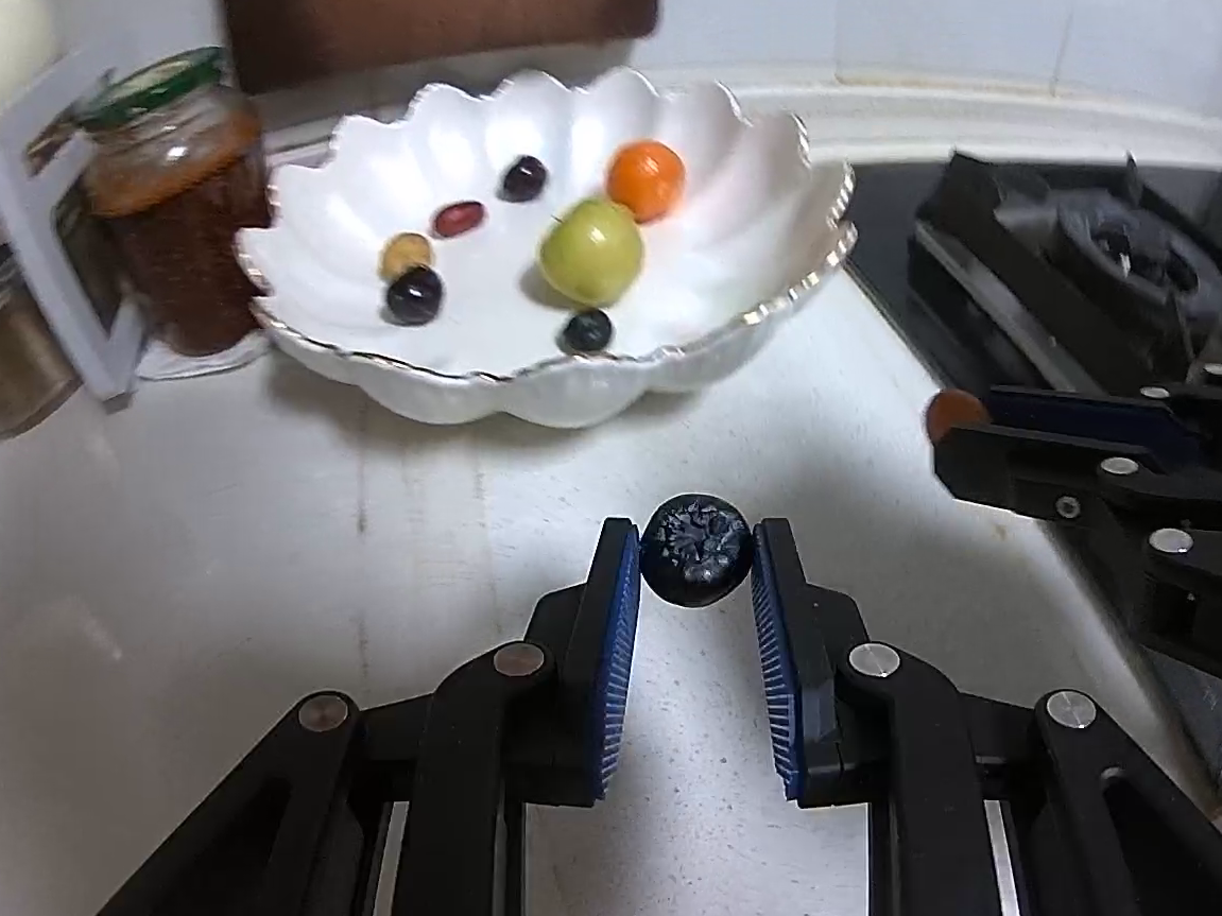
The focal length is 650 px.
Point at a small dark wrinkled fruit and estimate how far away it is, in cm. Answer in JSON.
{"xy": [699, 548], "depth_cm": 11.8}
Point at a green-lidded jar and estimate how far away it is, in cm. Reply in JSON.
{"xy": [173, 178], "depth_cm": 21.4}
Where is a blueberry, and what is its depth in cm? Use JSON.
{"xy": [586, 332], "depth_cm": 27.5}
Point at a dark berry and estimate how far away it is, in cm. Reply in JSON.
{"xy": [521, 184], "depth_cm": 36.7}
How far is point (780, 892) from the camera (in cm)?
13.9
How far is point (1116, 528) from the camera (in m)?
0.097
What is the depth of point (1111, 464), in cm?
10.7
